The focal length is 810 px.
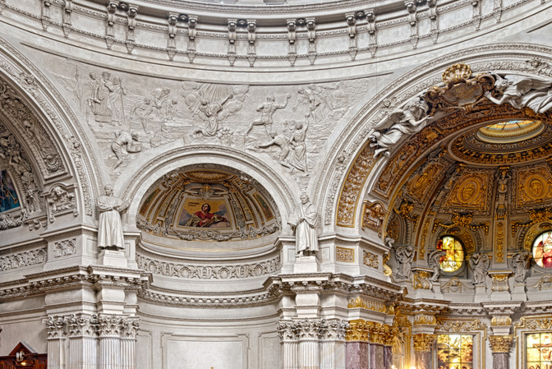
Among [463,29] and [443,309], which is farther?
[443,309]

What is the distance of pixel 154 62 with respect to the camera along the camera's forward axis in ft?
94.9

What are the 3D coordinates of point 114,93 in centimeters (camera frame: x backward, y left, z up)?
(-2814, 550, 307)

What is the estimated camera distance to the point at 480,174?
33.1m

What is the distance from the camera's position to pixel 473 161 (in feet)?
106

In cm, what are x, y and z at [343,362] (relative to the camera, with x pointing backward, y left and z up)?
(-2746, -234, -615)

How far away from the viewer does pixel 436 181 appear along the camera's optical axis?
3266 centimetres

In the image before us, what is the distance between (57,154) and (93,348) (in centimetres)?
649

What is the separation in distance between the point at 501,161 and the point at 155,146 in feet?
44.9

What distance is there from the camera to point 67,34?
27691 mm

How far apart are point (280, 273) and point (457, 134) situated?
8.22 meters

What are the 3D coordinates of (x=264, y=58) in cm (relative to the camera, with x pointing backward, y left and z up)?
(-2956, 39, 446)

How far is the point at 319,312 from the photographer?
1085 inches

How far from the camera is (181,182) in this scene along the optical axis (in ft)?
98.3

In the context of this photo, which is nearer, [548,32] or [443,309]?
[548,32]

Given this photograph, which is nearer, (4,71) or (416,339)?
(4,71)

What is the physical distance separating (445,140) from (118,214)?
39.4ft

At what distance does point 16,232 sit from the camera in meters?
29.1

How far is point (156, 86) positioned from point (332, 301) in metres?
9.66

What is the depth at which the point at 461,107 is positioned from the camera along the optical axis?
2730 centimetres

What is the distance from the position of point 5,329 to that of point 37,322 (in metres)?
1.84
